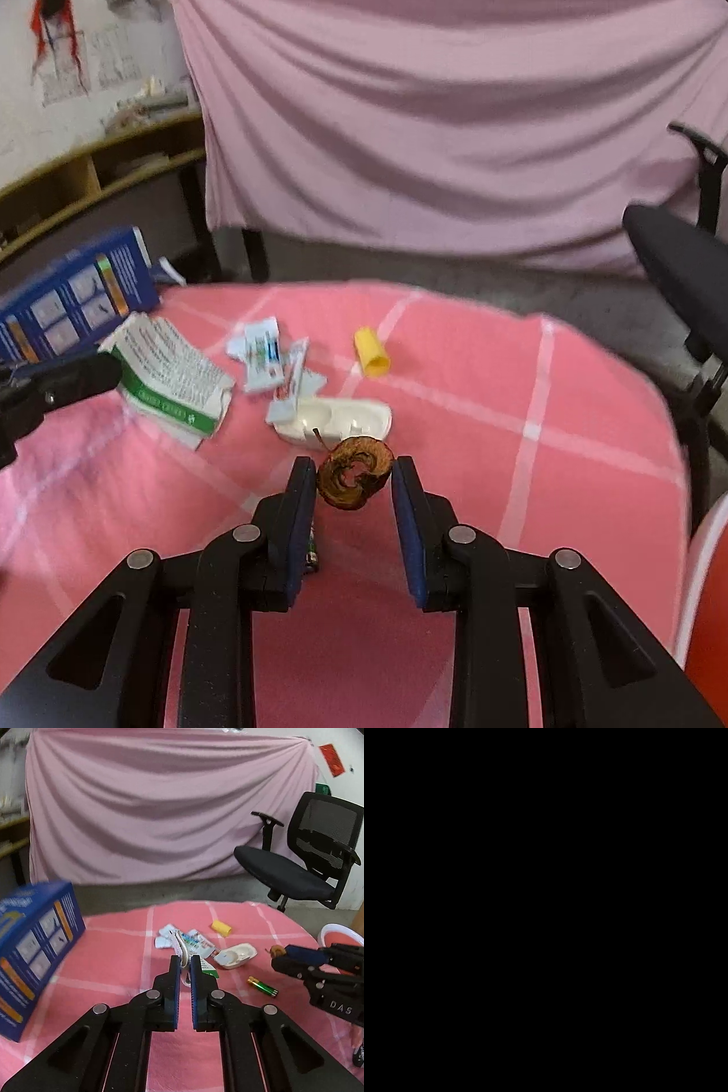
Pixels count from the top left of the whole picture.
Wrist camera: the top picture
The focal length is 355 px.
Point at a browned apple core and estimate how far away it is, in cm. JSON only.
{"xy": [355, 472], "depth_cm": 11.5}
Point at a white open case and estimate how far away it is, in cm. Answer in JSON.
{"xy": [335, 420], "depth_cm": 16.6}
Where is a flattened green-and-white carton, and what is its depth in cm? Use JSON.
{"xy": [174, 383], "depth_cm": 16.4}
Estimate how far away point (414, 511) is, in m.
0.084
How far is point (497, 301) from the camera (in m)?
0.985
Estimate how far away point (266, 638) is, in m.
0.093
